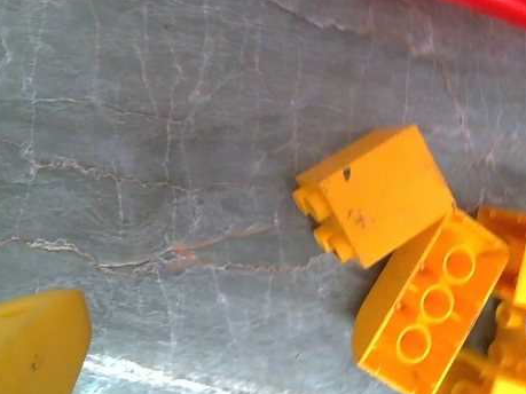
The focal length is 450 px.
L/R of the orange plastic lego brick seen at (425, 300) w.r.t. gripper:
right
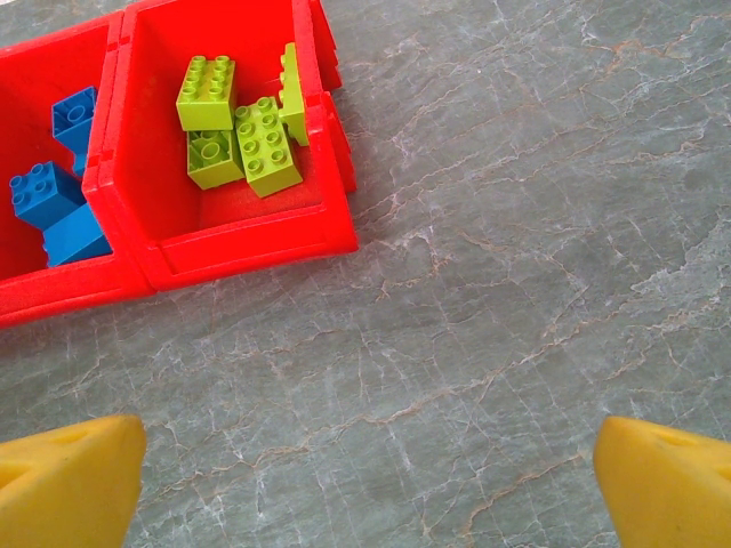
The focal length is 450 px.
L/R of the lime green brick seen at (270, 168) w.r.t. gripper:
left
